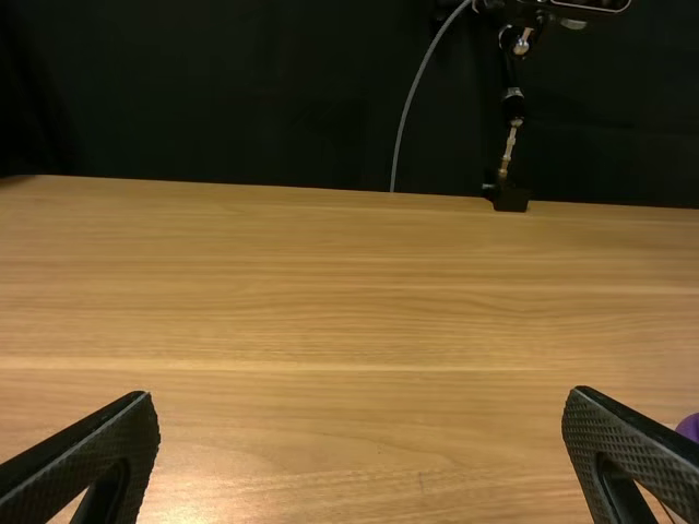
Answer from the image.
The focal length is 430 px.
Input: What depth does the camera see the surface at x=189, y=368 at?
Output: Looks like 0.296 metres.
Input: depth from camera for the surface at x=66, y=35
Output: Its depth is about 0.563 metres.
Input: The surface at x=563, y=204 to the surface at x=639, y=245, how far?
Output: Looks like 0.129 metres.
Input: need distance the surface at x=382, y=407 to the surface at x=66, y=35
Output: I'd say 0.631 metres.
Input: Compute the depth of the surface at x=257, y=287 in camera coordinates.
Output: That's 0.387 metres.
